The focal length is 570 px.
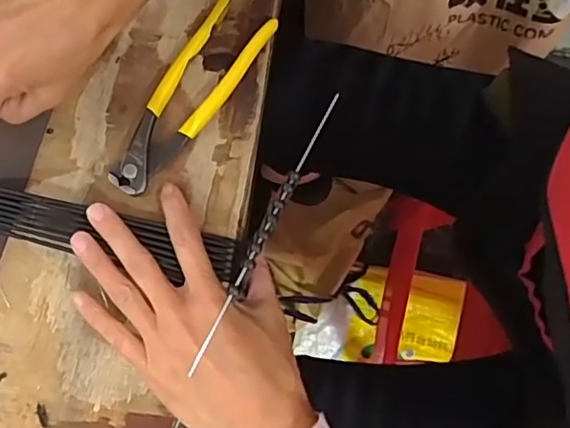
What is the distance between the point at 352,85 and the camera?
1.572 feet

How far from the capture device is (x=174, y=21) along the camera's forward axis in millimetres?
426

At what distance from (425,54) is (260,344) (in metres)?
0.639

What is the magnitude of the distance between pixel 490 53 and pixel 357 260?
435mm

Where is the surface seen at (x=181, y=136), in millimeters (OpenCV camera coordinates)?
(-76, -57, 405)

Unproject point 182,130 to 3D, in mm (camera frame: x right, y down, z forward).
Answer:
(-75, -61, 403)

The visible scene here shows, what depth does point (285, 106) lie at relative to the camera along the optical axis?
1.567ft

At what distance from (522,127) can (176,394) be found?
1.088 feet

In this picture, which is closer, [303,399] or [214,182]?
[303,399]

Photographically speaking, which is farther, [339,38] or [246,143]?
[339,38]

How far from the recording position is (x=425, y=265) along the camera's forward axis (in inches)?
44.02

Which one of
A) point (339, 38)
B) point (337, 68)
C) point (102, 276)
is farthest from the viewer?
point (339, 38)

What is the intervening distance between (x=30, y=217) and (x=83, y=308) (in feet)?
0.243

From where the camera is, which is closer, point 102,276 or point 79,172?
point 102,276

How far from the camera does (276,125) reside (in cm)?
48.6

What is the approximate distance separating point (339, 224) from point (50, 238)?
2.554 ft

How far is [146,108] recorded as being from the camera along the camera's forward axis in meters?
0.403

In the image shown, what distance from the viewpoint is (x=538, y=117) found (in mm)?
486

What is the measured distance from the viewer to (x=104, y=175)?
0.405m

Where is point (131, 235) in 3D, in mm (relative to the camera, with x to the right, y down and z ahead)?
(-103, 13, 372)

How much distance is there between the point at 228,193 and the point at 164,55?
12.2cm

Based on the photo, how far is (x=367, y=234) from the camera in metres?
1.125

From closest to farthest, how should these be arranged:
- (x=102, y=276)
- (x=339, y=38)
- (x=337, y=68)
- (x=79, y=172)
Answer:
(x=102, y=276), (x=79, y=172), (x=337, y=68), (x=339, y=38)
